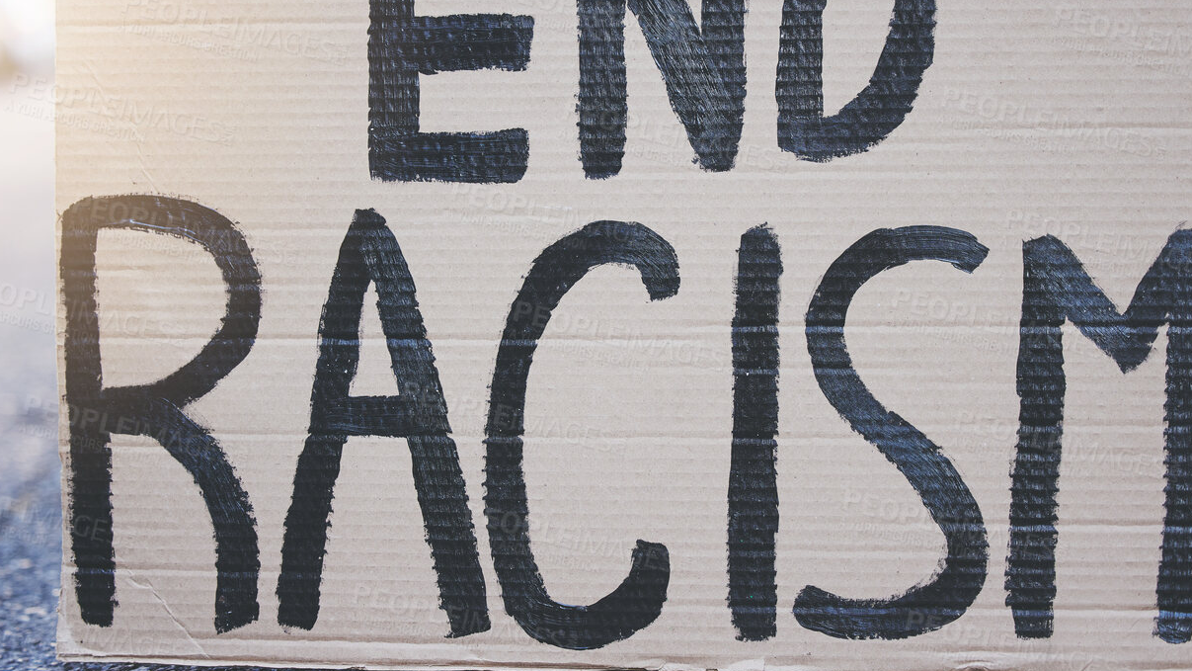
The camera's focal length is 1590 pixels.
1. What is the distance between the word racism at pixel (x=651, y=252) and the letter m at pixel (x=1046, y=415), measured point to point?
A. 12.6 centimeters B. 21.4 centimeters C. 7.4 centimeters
B. 21.4 centimeters
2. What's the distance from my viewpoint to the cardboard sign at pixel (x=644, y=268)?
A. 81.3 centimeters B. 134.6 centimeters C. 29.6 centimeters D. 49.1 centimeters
A. 81.3 centimeters
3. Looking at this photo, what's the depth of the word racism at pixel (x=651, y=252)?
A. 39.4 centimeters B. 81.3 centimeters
B. 81.3 centimeters
